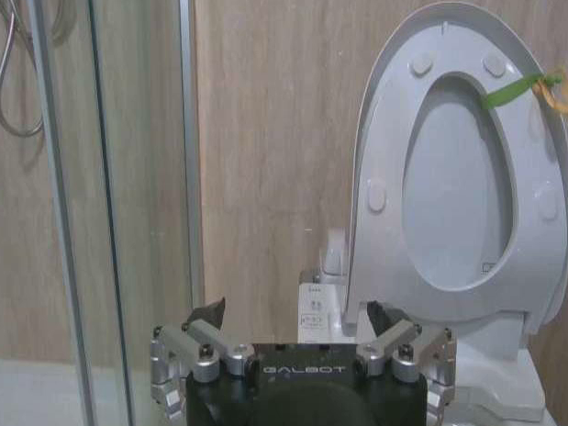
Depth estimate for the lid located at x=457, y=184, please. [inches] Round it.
Approx. 23 inches

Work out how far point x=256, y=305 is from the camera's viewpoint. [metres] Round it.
Approx. 0.93 metres

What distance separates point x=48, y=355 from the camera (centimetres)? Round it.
Approx. 101 centimetres

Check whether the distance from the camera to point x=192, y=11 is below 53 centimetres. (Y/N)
N

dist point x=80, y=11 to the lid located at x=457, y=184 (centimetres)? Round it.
Approx. 69 centimetres

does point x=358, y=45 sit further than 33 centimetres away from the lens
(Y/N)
Y

